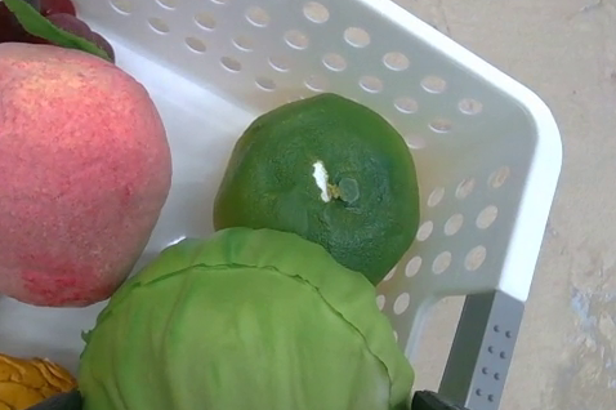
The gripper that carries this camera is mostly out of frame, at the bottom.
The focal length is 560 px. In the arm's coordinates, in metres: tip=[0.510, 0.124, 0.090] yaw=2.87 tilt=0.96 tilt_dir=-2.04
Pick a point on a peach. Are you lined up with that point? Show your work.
Peach: pixel (45, 165)
Going straight down, the gripper lands at: (245, 403)
Offset right in the picture ≈ -0.053 m
Offset up in the picture ≈ 0.060 m
Picture right, in the arm's axes = (cos(yaw), sin(yaw)) = (cos(2.87), sin(2.87)) = (-0.963, 0.268)
Picture up, in the arm's axes = (-sin(yaw), cos(yaw)) = (-0.268, -0.963)
Move = offset right × picture right + offset up × picture up = -0.053 × (-0.963, 0.268) + 0.060 × (-0.268, -0.963) = (0.035, -0.072) m
New position = tip + move = (0.510, 0.124) + (0.035, -0.072) = (0.545, 0.052) m
Distance to move = √(0.035² + (-0.072)²) = 0.080 m
Lined up (within 0.02 m)? 0.080 ≥ 0.02, so no
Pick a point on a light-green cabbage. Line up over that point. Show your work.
Light-green cabbage: pixel (246, 371)
Going straight down, the gripper lands at: (245, 403)
Offset right in the picture ≈ -0.009 m
Offset up in the picture ≈ 0.008 m
Picture right, in the arm's axes = (cos(yaw), sin(yaw)) = (cos(2.87), sin(2.87)) = (-0.963, 0.268)
Picture up, in the arm's axes = (-sin(yaw), cos(yaw)) = (-0.268, -0.963)
Move = offset right × picture right + offset up × picture up = -0.009 × (-0.963, 0.268) + 0.008 × (-0.268, -0.963) = (0.007, -0.010) m
New position = tip + move = (0.510, 0.124) + (0.007, -0.010) = (0.517, 0.114) m
Distance to move = √(0.007² + (-0.010)²) = 0.012 m
Lined up before the move (within 0.02 m)? 0.012 < 0.02, so yes
